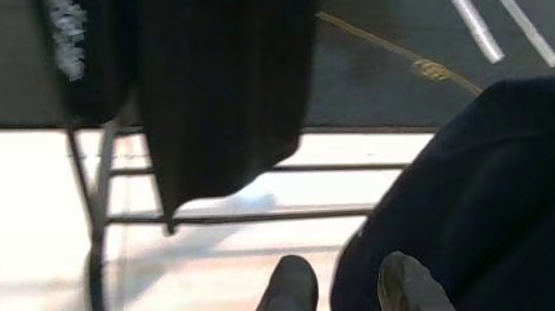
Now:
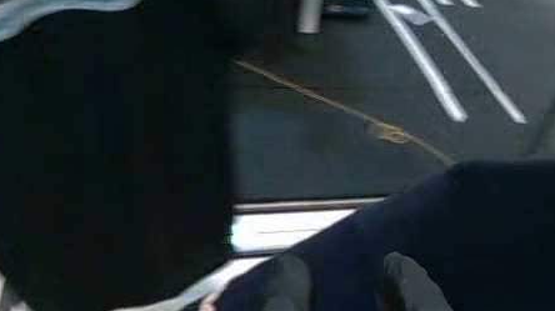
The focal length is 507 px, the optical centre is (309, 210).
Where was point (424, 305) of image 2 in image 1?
on the gripper
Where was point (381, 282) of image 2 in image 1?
on the gripper
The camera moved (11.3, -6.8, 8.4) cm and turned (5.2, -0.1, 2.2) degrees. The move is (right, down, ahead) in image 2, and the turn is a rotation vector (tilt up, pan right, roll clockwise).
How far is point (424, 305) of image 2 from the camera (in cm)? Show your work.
In image 1: it moves with the camera, so can't triangulate
Estimated depth ≈ 7.9 cm
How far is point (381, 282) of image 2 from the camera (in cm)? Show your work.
In image 1: it moves with the camera, so can't triangulate
Estimated depth ≈ 9.7 cm
